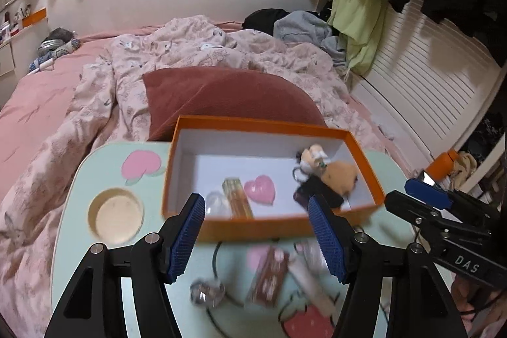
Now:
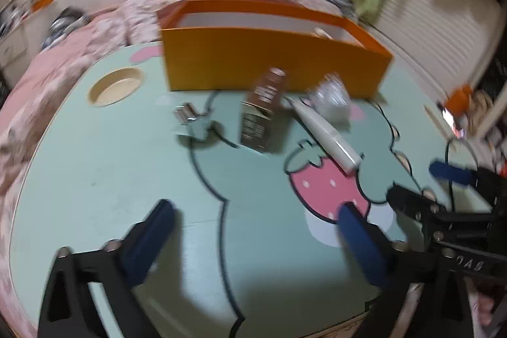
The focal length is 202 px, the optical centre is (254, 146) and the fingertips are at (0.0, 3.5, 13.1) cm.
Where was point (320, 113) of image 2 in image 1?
[310, 267]
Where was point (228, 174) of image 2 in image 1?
[238, 327]
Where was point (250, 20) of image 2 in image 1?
[247, 140]
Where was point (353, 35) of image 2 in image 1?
[351, 151]
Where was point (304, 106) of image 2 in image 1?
[297, 260]
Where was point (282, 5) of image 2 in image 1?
[282, 125]
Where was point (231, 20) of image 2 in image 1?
[227, 140]
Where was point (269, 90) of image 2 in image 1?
[273, 282]
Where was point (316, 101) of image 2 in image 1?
[308, 253]
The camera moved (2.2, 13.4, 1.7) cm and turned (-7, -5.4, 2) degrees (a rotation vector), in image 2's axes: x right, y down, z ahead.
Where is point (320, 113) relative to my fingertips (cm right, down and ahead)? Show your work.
Same point in image 1: (310, 267)
Lens distortion: too large to triangulate
Depth: about 17.4 cm
Right of the camera: about 6.0 cm
Down from the camera: about -3.0 cm
Offset = (right, down, depth) - fingertips = (6.0, -3.0, 17.4) - (0.0, 3.5, 13.1) = (6.0, -6.5, 4.3) cm
Between the fingers? no
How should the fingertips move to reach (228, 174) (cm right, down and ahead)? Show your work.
Same point in image 1: (238, 327)
Lens distortion: too large to triangulate
Depth: about 13.6 cm
Right of the camera = (x - centre x) * depth / focal length = (228 - 254) * 13.6 / 202 = -1.8 cm
Down from the camera = (y - centre y) * depth / focal length = (174 - 146) * 13.6 / 202 = 1.9 cm
Offset = (right, down, depth) - fingertips = (-1.8, 1.9, 13.6) - (0.0, 3.5, 13.1) = (-1.8, -1.6, 0.5) cm
Between the fingers? maybe
